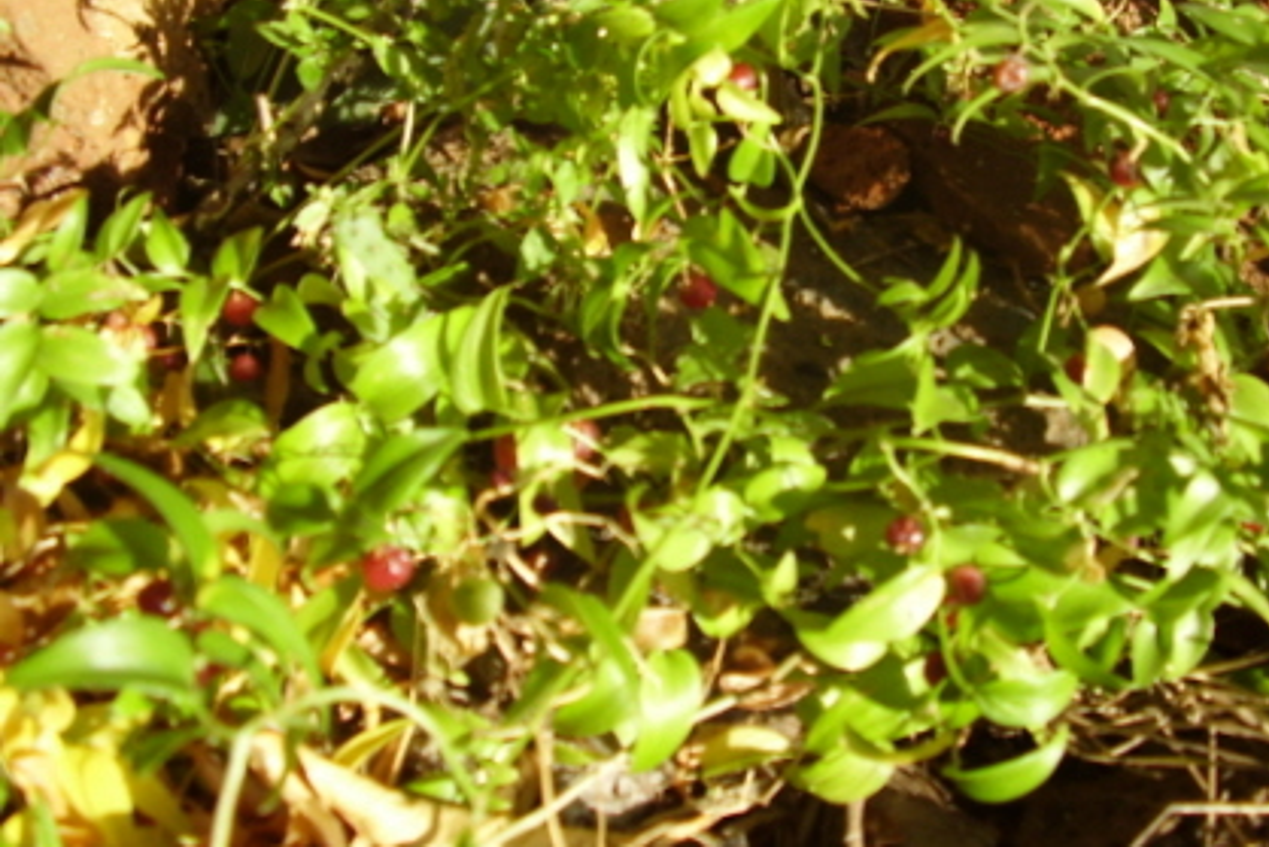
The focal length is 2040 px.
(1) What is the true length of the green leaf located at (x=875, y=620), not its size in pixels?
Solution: 2.8 cm
